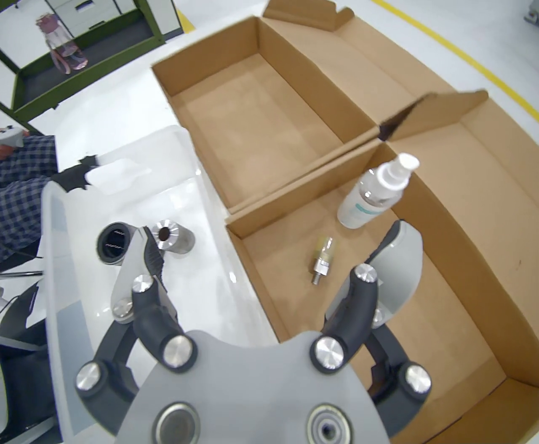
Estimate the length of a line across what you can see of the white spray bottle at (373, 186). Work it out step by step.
True size: about 4.0 cm
Edges: (362, 175), (393, 205)
Size in the image = sqrt((393 - 362)^2 + (205 - 175)^2) = 43 px
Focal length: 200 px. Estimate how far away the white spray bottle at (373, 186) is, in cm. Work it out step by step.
Depth = focal length * true size / size in the image = 200 * 4.0 / 43 = 18.6 cm
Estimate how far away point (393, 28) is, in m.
1.29
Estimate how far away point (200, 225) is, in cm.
30.3
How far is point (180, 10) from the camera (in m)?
1.67
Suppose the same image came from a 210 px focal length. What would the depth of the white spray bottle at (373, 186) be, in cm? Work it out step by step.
Depth = focal length * true size / size in the image = 210 * 4.0 / 43 = 19.5 cm
